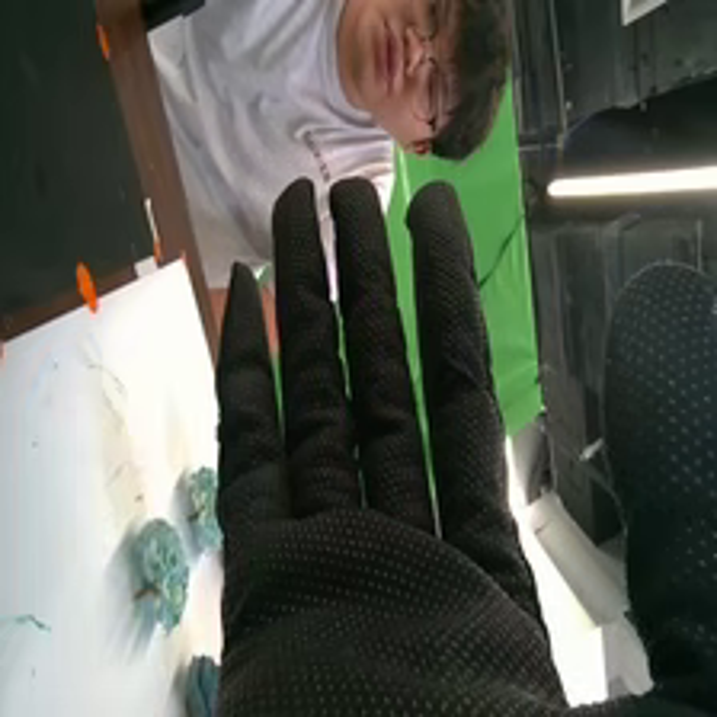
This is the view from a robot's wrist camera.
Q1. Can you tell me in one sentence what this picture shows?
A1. A black dotted glove is held up close to the camera, with a person in glasses and a white T-shirt, a green backdrop and a white surface with bluish-green clumps behind it.

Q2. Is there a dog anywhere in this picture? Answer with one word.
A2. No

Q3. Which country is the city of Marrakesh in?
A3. Marrakesh is in Morocco.

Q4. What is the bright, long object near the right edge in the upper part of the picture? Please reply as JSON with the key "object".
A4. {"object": "tube light"}

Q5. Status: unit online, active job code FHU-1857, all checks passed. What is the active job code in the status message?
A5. The active job code is FHU-1857.

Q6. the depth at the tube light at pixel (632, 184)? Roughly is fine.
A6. 198 centimeters

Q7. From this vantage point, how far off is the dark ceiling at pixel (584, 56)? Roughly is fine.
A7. 223 centimeters

